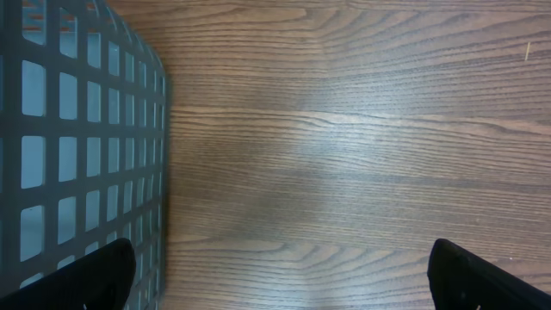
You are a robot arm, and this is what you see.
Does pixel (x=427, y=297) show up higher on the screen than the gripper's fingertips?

no

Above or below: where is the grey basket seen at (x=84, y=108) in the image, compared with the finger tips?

above

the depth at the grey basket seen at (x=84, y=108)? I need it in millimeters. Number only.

192

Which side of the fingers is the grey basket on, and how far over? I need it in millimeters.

133 left

